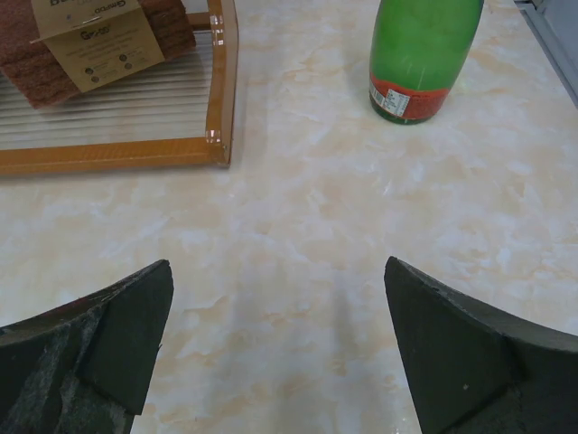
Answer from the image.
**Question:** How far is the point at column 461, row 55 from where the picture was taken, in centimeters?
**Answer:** The point at column 461, row 55 sits about 23.9 centimeters away.

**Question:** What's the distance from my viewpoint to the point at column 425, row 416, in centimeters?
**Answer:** Somewhere near 10.9 centimeters.

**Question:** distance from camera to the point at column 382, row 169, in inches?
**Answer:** About 10.7 inches.

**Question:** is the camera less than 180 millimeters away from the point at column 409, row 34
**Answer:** nope

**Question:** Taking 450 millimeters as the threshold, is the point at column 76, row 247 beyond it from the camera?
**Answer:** nope

